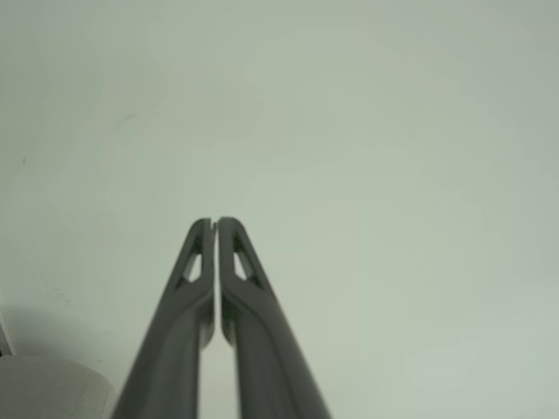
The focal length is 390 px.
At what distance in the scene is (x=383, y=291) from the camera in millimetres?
799

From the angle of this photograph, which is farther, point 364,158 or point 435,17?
point 364,158

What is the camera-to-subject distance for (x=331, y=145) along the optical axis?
0.631 metres

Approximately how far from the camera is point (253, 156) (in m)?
0.621

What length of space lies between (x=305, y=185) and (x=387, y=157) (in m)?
0.134

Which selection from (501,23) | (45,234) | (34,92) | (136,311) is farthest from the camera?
(136,311)

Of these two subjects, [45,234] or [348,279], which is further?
[348,279]

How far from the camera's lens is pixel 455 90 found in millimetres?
612

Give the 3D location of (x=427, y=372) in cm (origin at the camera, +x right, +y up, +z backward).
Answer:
(32.5, -36.3, -93.9)

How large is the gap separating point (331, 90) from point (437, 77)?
0.150 metres

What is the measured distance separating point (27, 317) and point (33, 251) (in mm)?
177

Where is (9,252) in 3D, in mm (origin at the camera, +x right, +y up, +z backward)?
(-496, -82, -643)

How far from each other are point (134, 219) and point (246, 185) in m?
0.203

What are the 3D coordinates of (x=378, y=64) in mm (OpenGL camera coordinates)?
(138, 206, -577)

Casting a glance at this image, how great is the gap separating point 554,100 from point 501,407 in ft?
2.539

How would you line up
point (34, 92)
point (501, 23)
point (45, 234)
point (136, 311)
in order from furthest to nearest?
point (136, 311) > point (45, 234) > point (501, 23) > point (34, 92)

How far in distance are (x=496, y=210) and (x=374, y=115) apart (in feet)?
0.951

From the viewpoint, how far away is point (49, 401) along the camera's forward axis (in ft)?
1.906

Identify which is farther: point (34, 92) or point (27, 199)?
point (27, 199)

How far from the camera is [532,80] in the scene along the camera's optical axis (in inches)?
24.36

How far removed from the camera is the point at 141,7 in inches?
19.15

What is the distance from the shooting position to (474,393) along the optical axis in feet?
3.295

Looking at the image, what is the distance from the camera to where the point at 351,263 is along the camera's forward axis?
756 mm
